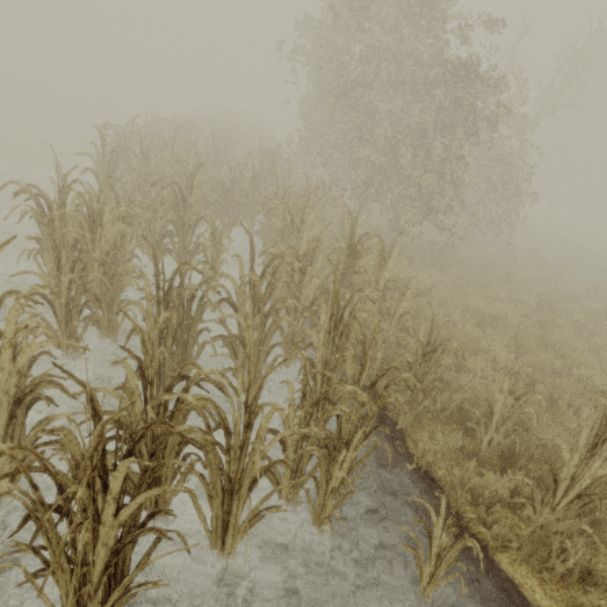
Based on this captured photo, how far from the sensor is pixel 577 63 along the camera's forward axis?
17813 millimetres

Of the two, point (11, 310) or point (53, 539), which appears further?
point (11, 310)

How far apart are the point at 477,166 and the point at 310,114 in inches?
267

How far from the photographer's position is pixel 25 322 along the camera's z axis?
128 inches

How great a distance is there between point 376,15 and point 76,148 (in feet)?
38.9

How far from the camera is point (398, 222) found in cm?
1261

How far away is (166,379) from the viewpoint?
4638mm

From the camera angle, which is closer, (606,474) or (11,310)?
(11,310)

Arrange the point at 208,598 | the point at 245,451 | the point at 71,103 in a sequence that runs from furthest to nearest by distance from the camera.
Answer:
the point at 71,103
the point at 208,598
the point at 245,451

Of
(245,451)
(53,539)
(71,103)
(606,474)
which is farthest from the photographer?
(71,103)

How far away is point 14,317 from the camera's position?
9.40 ft

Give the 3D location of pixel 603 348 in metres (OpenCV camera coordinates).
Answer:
(6.21, 0.93, 8.32)

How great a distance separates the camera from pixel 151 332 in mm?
4422

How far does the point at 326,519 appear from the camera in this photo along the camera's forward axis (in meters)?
3.37

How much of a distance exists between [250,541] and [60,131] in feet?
69.6

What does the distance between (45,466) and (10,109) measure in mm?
24710

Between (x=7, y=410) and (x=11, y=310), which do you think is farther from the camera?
(x=7, y=410)

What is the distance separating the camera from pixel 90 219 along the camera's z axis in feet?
19.6

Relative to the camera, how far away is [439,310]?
8393 millimetres

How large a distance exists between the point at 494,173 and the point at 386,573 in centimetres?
1573

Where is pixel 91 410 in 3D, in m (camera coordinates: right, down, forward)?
(-1.01, 0.53, 2.19)
